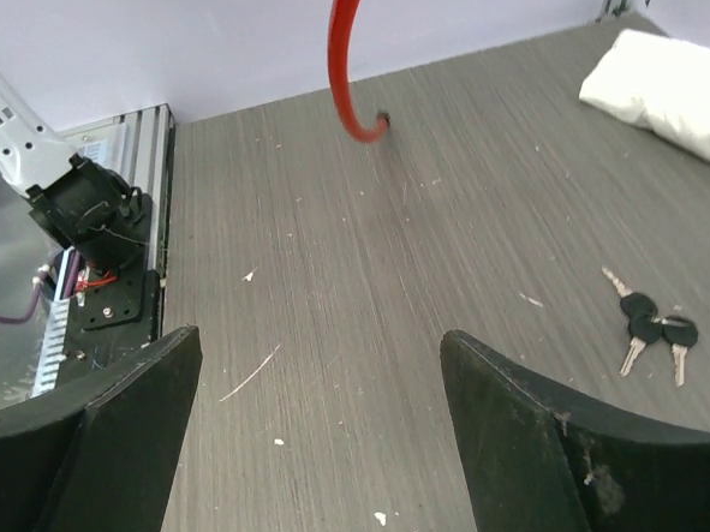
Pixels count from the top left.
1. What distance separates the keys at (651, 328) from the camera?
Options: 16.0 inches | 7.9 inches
16.0 inches
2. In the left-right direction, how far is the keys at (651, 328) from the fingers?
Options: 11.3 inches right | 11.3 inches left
11.3 inches right
